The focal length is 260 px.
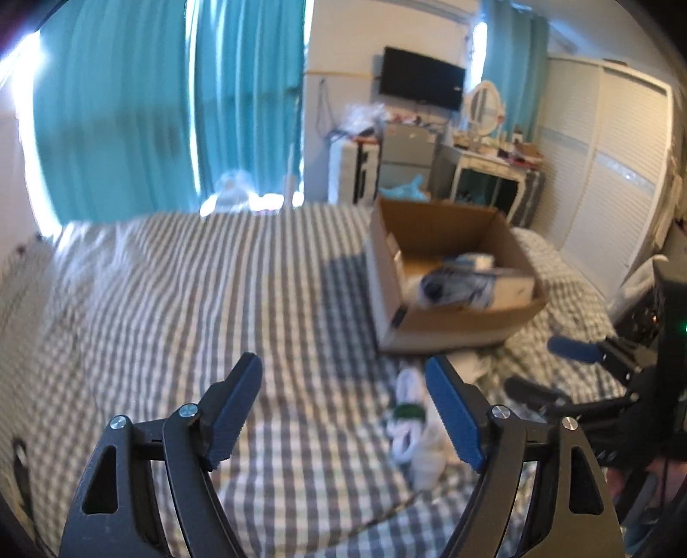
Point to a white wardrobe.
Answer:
[610,172]

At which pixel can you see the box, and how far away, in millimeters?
(451,318), 250 millimeters

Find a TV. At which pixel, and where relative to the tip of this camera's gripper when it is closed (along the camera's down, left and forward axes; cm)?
(423, 84), offset (-159.9, -63.6, 137.9)

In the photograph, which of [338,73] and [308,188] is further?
[308,188]

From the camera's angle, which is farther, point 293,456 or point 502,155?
point 502,155

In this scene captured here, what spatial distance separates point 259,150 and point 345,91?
821mm

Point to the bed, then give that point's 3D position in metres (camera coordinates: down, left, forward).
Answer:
(193, 309), at (0.029, 0.201, 0.323)

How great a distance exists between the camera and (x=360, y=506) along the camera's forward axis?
16.9 cm

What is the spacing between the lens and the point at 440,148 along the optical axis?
5.970ft

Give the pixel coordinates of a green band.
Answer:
(409, 411)

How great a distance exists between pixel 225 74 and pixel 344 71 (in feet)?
2.97

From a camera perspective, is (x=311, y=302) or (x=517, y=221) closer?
(x=311, y=302)

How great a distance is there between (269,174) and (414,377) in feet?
6.97

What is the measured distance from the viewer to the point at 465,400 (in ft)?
0.26

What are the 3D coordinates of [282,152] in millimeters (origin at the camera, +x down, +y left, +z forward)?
(-1091, 464, 1895)

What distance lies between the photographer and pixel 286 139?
6.031ft

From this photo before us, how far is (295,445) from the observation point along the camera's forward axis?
213mm

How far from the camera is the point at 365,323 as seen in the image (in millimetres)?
338

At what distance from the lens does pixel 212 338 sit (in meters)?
0.28

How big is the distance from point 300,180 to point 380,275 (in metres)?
1.99

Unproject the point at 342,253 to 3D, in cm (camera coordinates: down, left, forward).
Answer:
(-5.5, -0.4, 41.2)

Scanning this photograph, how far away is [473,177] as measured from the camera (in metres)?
1.99
